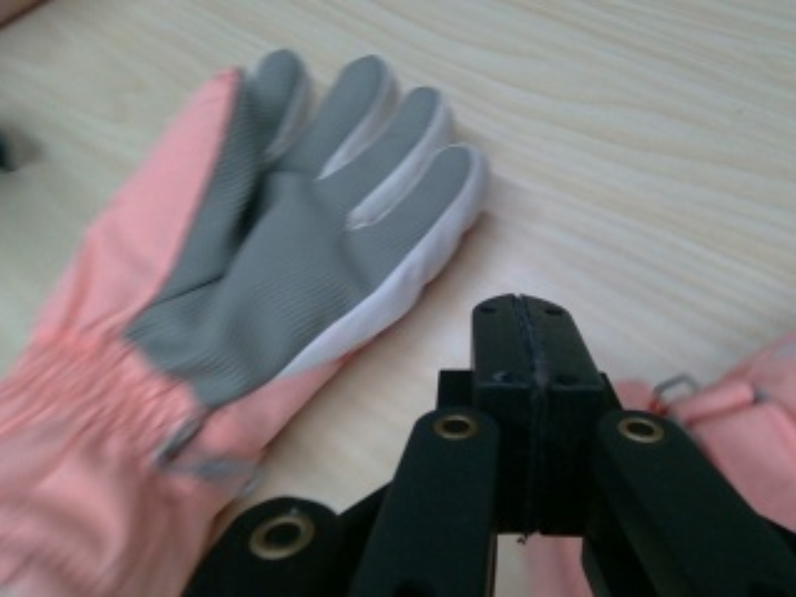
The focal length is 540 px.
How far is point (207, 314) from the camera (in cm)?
16.1
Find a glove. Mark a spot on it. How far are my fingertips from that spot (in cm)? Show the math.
Where the fingertips would meet: pixel (504, 329), depth ≈ 11.2 cm
Glove: pixel (269, 242), depth ≈ 17.3 cm
Forward = object depth − fingertip depth = 17.3 − 11.2 = 6.1 cm
Right of the fingertips ≈ -7.0 cm
Down from the fingertips ≈ -2.4 cm
Total distance = √(forward² + right² + down²) = √(6.1² + (-7.0)² + (-2.4)²) = 9.6 cm
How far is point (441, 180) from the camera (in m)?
0.190
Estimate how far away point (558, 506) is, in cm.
7.8
